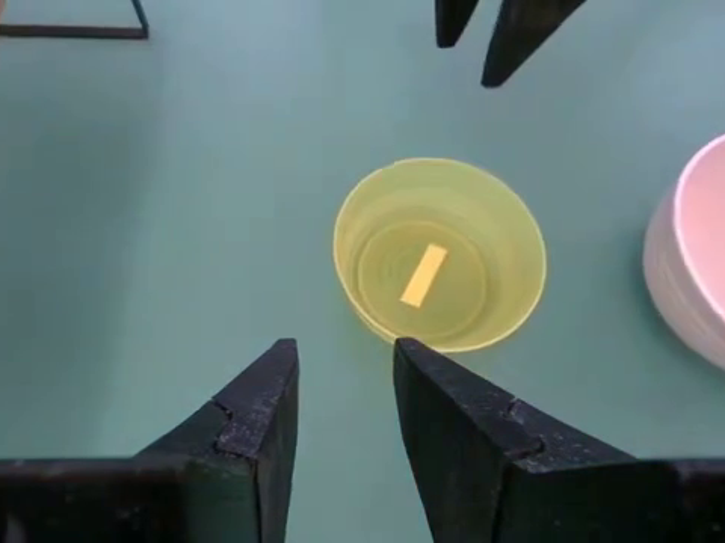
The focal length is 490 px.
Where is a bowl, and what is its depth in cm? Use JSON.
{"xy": [712, 248], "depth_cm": 30.6}
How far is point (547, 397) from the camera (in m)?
0.29
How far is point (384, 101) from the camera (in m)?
0.37
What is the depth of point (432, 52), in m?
0.39
